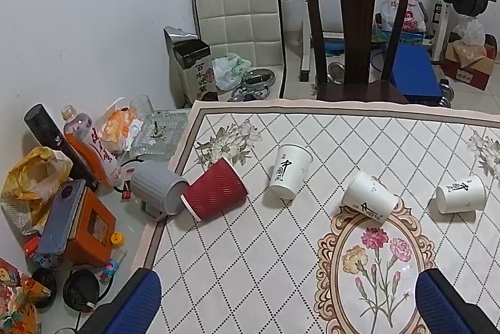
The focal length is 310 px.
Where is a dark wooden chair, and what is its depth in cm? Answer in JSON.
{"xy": [356, 34], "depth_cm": 118.8}
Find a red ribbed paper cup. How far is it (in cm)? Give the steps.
Location: (215, 189)
Edges: (189, 211), (238, 176)
Span in the image = sqrt((238 - 189)**2 + (211 - 176)**2) = 60 px
Real span ~ 11.2 cm
Depth = focal length * real span / span in the image = 310 * 11.2 / 60 = 57.9 cm
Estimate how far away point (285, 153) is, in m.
0.59
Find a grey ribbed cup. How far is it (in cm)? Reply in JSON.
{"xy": [158, 191], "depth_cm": 54.6}
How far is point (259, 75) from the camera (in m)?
1.36
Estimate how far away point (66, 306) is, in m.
0.48
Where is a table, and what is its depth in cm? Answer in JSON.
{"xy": [264, 307], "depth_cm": 47.7}
